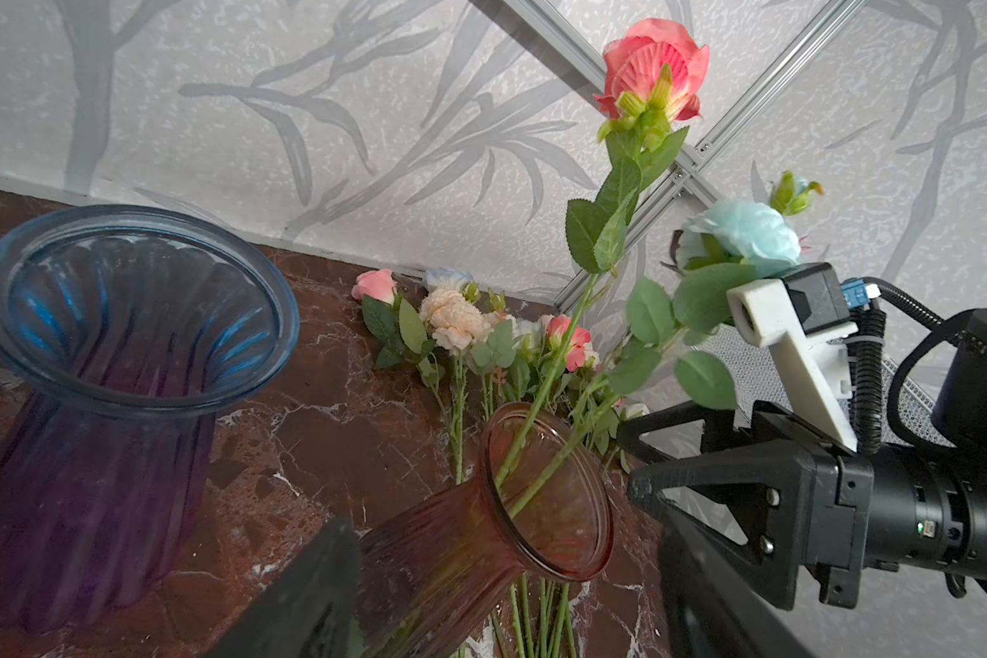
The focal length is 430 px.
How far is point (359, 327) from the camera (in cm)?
54.2
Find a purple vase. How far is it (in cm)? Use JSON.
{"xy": [136, 312], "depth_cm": 20.2}
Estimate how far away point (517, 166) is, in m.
0.68
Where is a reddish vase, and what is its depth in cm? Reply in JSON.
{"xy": [443, 559], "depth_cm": 26.3}
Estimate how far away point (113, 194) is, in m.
0.45
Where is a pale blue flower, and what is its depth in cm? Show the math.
Location: (439, 277)
Edges: (424, 280), (472, 278)
Apparent size = sqrt((472 - 424)**2 + (280 - 278)**2) = 48 px
Real size ~ 7.8 cm
Depth = focal length * real size / apparent size = 430 * 7.8 / 48 = 69.9 cm
